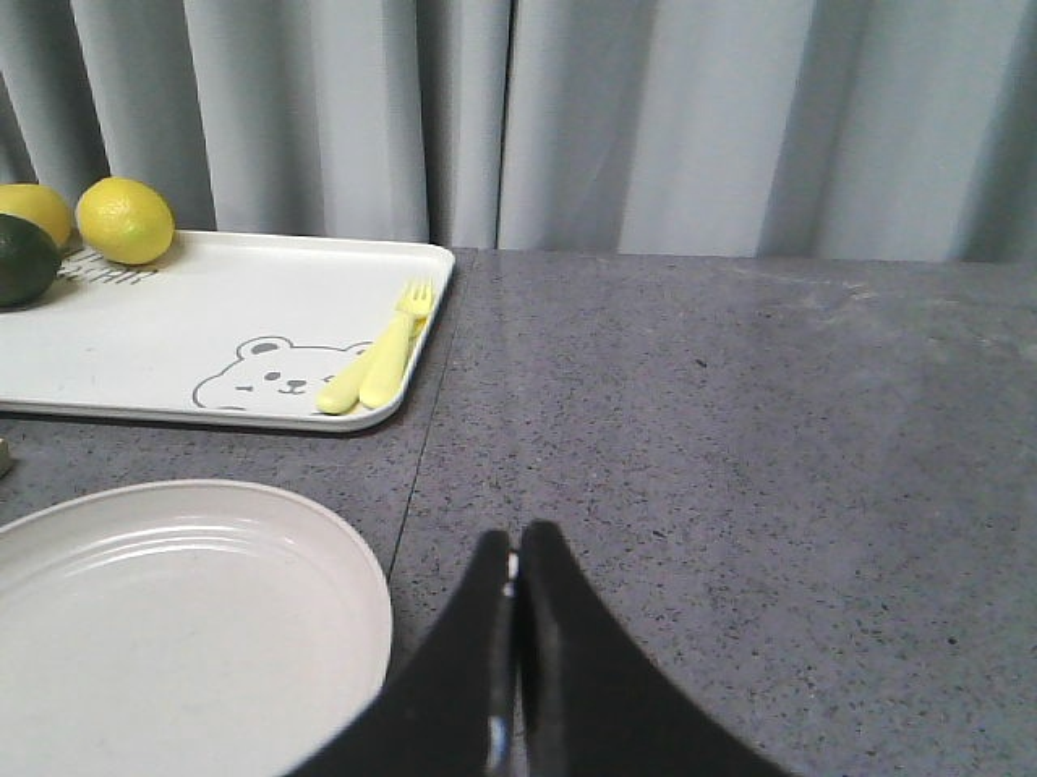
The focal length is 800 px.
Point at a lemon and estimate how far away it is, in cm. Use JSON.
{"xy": [123, 217], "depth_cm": 60.3}
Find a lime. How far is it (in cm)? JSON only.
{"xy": [29, 258], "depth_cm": 55.8}
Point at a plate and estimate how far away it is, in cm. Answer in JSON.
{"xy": [196, 627], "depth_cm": 33.1}
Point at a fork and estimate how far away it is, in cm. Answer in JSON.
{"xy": [383, 379], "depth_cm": 48.0}
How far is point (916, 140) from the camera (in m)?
0.653
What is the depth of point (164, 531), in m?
0.367
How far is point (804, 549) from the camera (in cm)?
37.9
